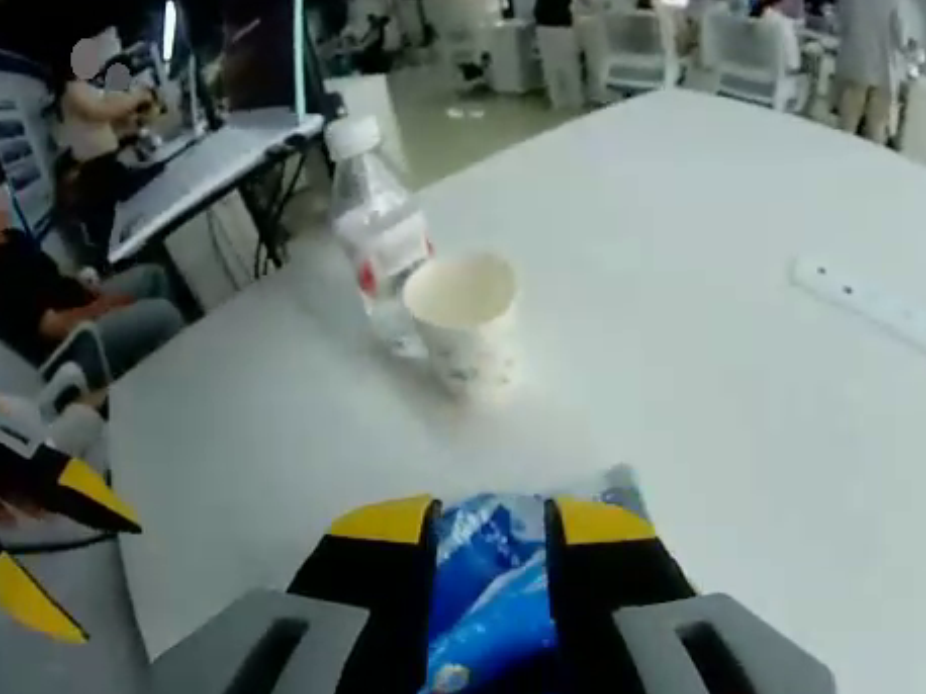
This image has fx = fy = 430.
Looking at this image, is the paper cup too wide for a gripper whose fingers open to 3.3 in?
no
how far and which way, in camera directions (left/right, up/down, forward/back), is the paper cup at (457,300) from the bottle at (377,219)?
right 1.9 in, down 1.9 in and forward 0.1 in
